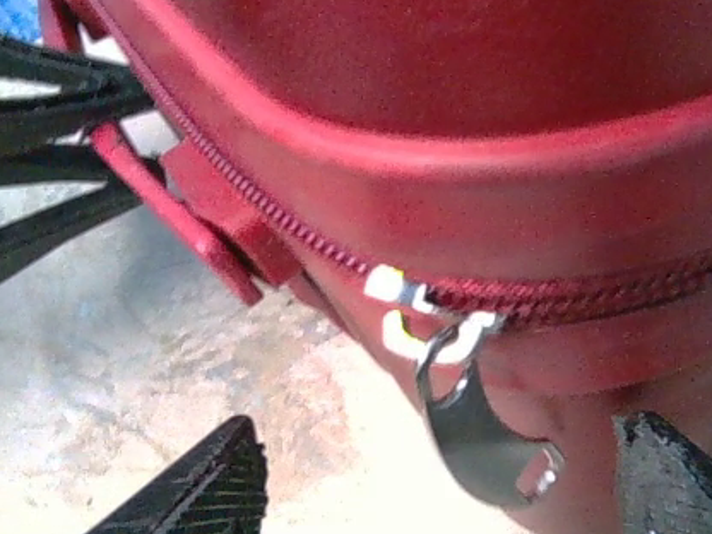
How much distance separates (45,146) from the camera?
196 millimetres

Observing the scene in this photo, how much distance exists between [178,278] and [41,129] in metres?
0.10

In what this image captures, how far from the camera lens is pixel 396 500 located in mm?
193

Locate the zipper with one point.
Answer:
(706, 262)

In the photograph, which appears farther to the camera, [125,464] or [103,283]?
[103,283]

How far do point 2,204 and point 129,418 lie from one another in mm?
176

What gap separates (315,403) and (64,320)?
0.12 metres

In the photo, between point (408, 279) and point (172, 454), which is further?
point (172, 454)

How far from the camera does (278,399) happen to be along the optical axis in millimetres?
228

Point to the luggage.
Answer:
(534, 19)

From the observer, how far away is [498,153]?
5.9 cm

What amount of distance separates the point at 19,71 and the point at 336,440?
5.57 inches

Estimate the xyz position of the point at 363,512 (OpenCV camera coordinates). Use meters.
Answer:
(0.003, 0.069, 0.194)

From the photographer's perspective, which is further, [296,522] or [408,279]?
[296,522]

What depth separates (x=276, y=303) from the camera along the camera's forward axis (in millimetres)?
255

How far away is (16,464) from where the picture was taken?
24.7 centimetres

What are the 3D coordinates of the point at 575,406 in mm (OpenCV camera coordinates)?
(32, 20, 95)

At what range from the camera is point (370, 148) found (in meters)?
0.07

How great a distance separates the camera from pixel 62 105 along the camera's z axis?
196 millimetres
